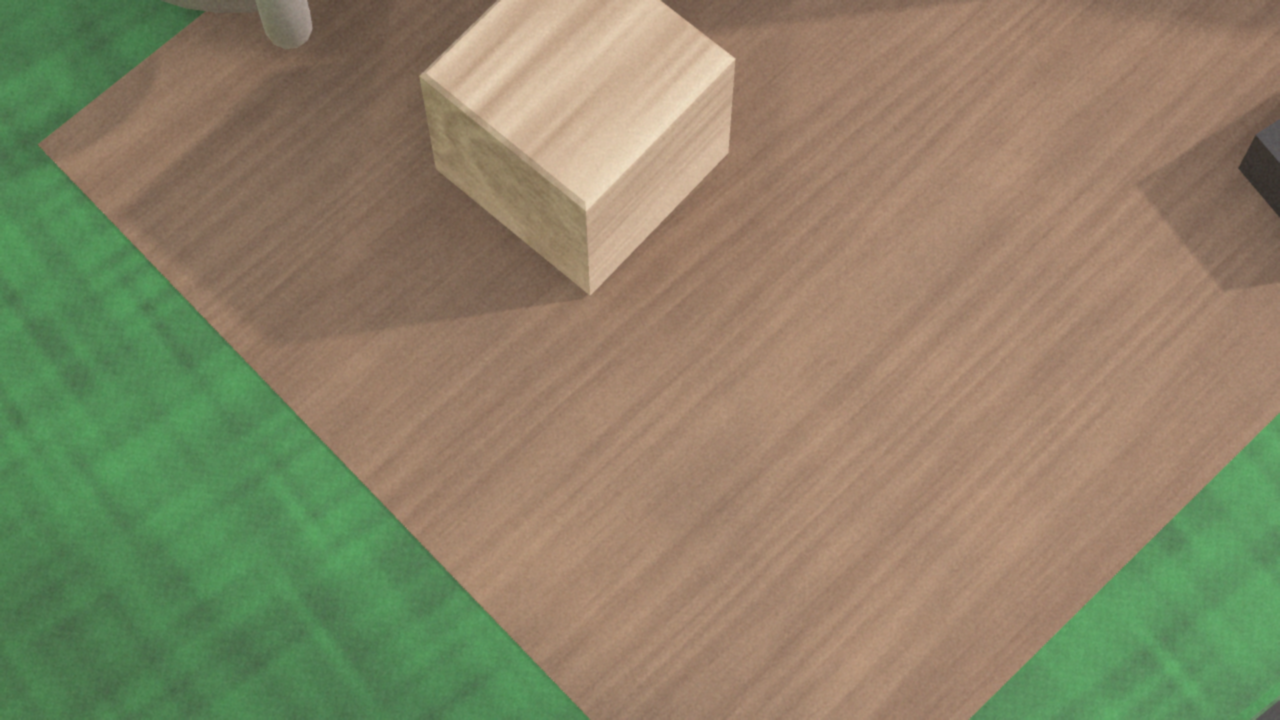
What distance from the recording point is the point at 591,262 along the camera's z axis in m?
0.511

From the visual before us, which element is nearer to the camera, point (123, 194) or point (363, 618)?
point (363, 618)

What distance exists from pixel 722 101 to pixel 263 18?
9.6 cm

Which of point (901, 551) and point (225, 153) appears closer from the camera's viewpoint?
point (901, 551)

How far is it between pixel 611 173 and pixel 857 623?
0.105 metres

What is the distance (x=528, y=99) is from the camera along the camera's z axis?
1.620ft

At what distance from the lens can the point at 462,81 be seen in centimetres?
49.5

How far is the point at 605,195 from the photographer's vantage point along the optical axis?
0.489 metres

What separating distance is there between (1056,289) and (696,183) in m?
0.082

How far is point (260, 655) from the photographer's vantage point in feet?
1.638

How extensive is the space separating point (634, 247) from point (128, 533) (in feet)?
0.405

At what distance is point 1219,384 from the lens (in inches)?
20.48

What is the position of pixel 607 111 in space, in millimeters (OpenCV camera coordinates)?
(-7, -50, 493)

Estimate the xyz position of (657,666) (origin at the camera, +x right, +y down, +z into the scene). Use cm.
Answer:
(0.4, 6.3, 49.8)

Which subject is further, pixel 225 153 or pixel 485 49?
pixel 225 153

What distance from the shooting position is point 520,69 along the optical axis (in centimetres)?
49.6

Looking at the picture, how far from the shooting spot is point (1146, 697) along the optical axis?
1.628 feet
